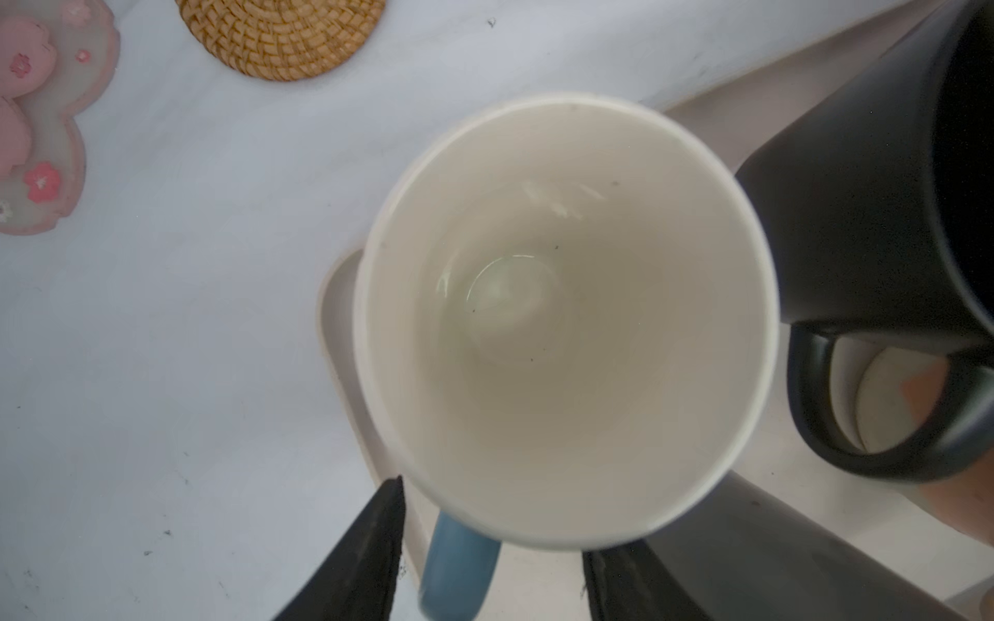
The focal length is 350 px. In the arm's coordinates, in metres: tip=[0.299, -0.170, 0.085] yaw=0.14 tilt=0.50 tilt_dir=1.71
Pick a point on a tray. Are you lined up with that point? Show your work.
Tray: pixel (771, 93)
Spot straight below the gripper: (488, 503)
Gap right in the image: about 0.141 m
Gap up in the image: about 0.151 m
Image right, in the arm's axes = (cos(yaw), sin(yaw)) = (cos(0.14), sin(0.14)) = (0.990, 0.140)
Image up, in the arm's axes = (-sin(yaw), cos(yaw)) = (-0.140, 0.990)
Move = gap right * image right + gap up * image up = 0.141 * (0.990, 0.140) + 0.151 * (-0.140, 0.990) = (0.118, 0.169) m
New position = tip + move = (0.299, -0.170) + (0.118, 0.169) = (0.417, -0.001) m
Length of the move = sqrt(0.118^2 + 0.169^2) = 0.206 m
Lined up (within 0.02 m)? 0.206 >= 0.02, so no
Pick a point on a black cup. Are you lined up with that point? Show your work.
Black cup: pixel (867, 186)
Spot straight below the gripper: (488, 503)
Gap right in the image: about 0.094 m
Gap up in the image: about 0.078 m
Image right, in the arm's axes = (cos(yaw), sin(yaw)) = (cos(0.14), sin(0.14)) = (0.990, 0.140)
Image up, in the arm's axes = (-sin(yaw), cos(yaw)) = (-0.140, 0.990)
Move = gap right * image right + gap up * image up = 0.094 * (0.990, 0.140) + 0.078 * (-0.140, 0.990) = (0.082, 0.090) m
New position = tip + move = (0.299, -0.170) + (0.082, 0.090) = (0.381, -0.080) m
Length of the move = sqrt(0.082^2 + 0.090^2) = 0.122 m
Lined up (within 0.02 m)? 0.122 >= 0.02, so no
